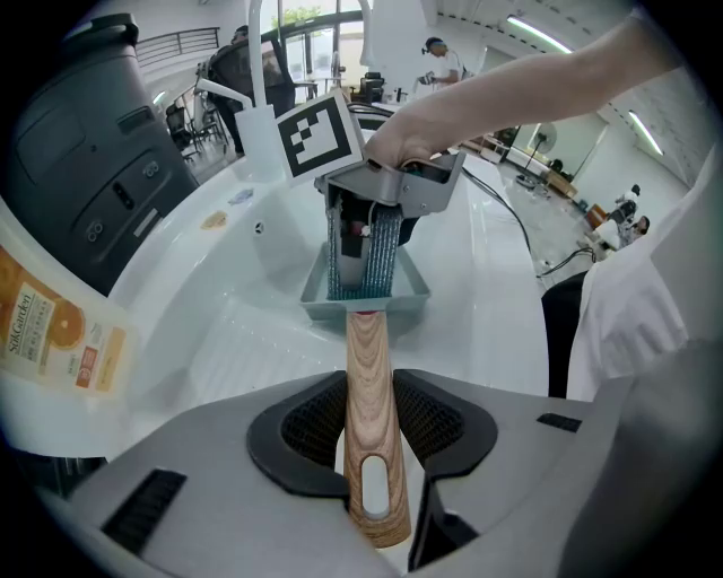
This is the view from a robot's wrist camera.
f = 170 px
- camera range to the point at (368,189): 4.6 inches.
- which nearer the point at (409,347) or the point at (353,388): The point at (353,388).
- the point at (237,352) vs the point at (390,141) depth delta: 1.4 inches.
